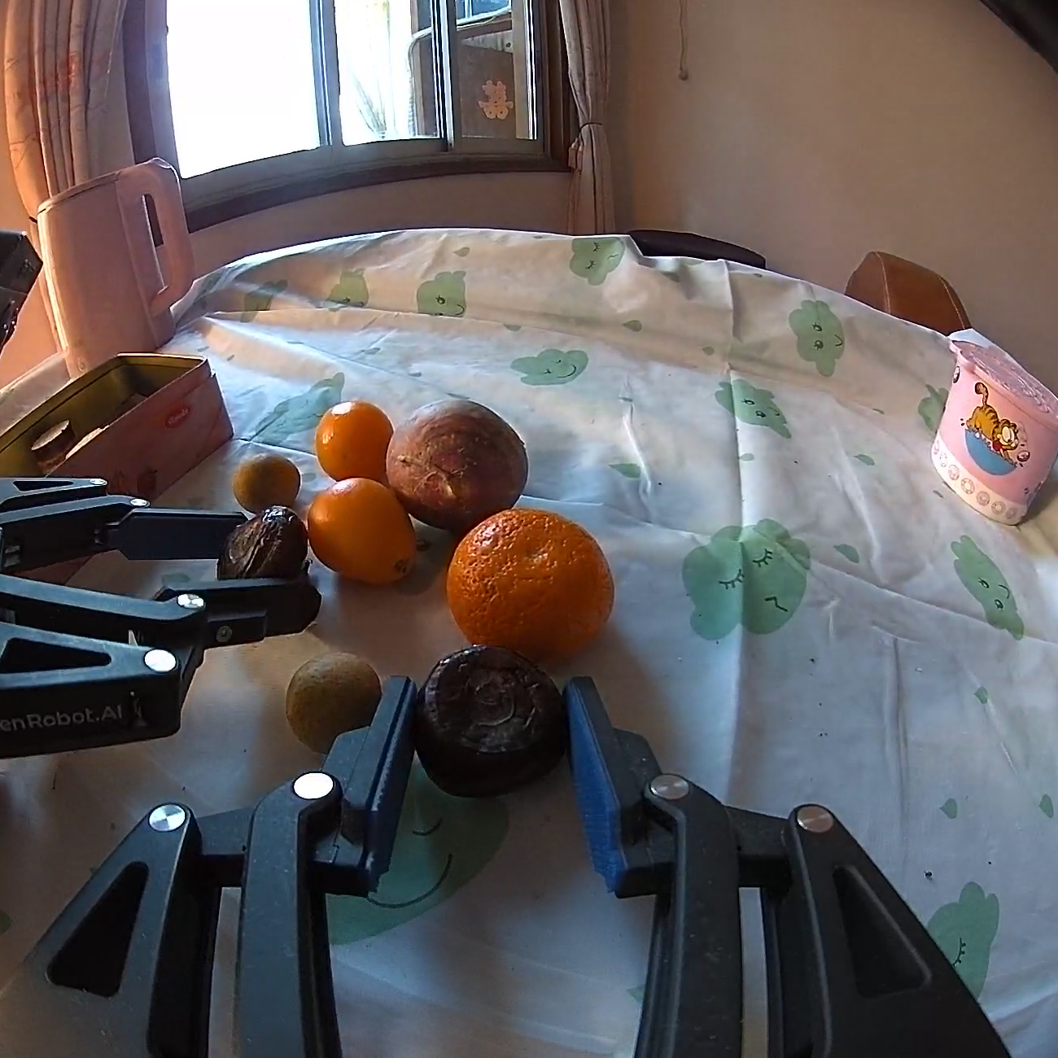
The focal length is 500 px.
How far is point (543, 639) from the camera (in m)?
0.13
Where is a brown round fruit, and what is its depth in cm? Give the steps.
Location: (455, 465)
Endpoints: (398, 495), (513, 430)
Size in pixels = sqrt((513 - 398)^2 + (495 - 430)^2) = 132 px
True size ≈ 4.4 cm
Depth = focal length * true size / size in pixels = 500 * 4.4 / 132 = 16.7 cm
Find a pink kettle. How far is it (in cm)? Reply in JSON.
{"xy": [111, 284], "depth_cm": 33.2}
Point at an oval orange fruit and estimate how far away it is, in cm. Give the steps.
Location: (531, 585)
Endpoints: (452, 559), (611, 607)
Size in pixels = sqrt((611 - 452)^2 + (607 - 559)^2) = 166 px
True size ≈ 4.5 cm
Depth = focal length * true size / size in pixels = 500 * 4.5 / 166 = 13.6 cm
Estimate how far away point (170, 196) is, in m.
0.30
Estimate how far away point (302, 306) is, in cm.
37.7
